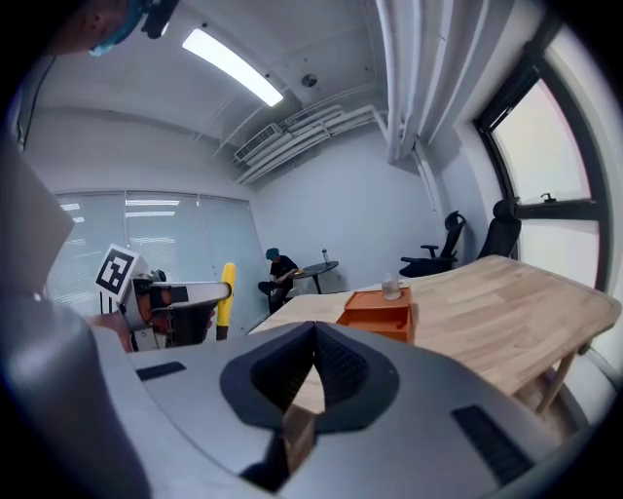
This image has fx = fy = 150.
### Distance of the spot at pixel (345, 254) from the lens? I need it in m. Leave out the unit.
2.476

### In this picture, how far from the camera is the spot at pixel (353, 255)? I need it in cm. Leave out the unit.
242.0

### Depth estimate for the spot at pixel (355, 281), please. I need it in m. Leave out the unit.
2.465

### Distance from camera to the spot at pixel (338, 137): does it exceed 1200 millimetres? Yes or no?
yes

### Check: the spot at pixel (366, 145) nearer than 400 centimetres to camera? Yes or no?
yes

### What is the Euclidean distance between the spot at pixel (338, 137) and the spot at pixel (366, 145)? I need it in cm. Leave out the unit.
54.1

